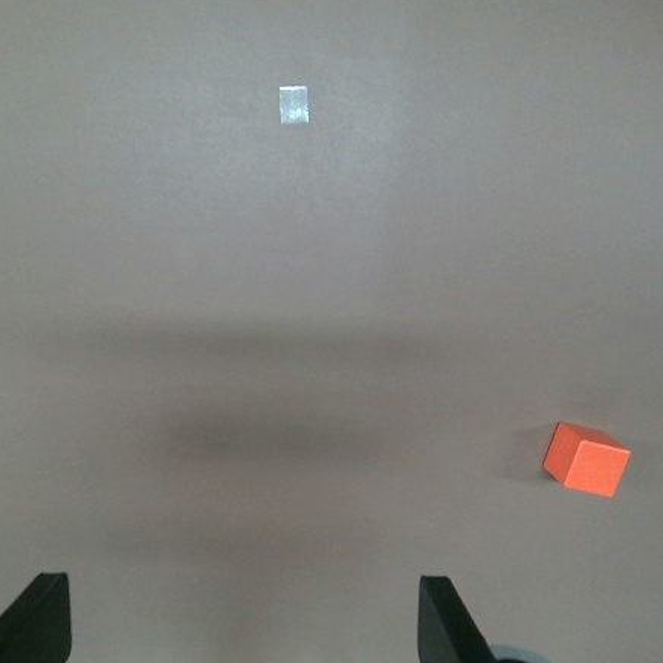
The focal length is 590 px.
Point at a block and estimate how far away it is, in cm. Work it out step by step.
Position in the image: (587, 460)
Edges: (575, 490), (597, 429)
Size in the image = sqrt((597 - 575)^2 + (490 - 429)^2) = 65 px
True size ≈ 6.3 cm
Depth = focal length * true size / size in the image = 590 * 6.3 / 65 = 57.2 cm
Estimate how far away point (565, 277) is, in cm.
54.7
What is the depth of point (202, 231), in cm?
53.5
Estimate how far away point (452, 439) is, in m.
0.59
